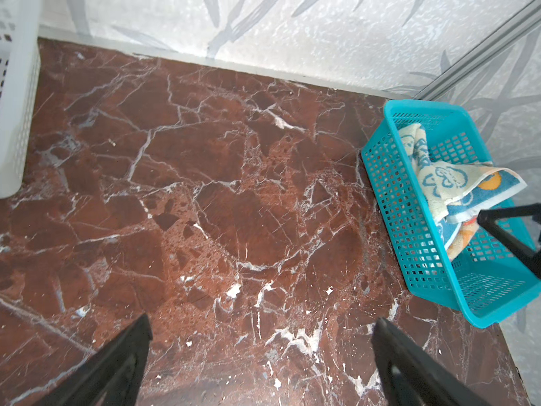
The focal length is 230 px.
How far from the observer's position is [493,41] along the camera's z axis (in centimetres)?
53.3

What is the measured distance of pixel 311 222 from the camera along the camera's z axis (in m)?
0.399

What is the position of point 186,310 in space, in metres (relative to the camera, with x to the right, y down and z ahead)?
(-0.108, 0.127, 0.285)

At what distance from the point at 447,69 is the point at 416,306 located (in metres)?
0.566

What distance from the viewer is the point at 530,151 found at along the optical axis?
1.683 feet

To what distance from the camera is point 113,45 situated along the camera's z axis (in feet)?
1.187

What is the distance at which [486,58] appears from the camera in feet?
1.809

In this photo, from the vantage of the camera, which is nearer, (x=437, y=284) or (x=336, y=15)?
(x=437, y=284)

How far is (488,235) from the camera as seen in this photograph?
1.603ft

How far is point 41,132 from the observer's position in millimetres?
279

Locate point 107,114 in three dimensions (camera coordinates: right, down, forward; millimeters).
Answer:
(-236, -120, 318)

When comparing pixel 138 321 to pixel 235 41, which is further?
pixel 235 41

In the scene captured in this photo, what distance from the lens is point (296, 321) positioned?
1.105 feet

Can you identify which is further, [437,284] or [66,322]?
[437,284]

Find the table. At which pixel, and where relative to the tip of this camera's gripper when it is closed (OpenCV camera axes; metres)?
(217, 176), offset (-0.078, -0.090, 0.262)

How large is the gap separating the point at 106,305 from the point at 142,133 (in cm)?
21.9

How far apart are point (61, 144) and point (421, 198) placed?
51.6 centimetres

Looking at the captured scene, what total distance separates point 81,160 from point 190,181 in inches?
5.45
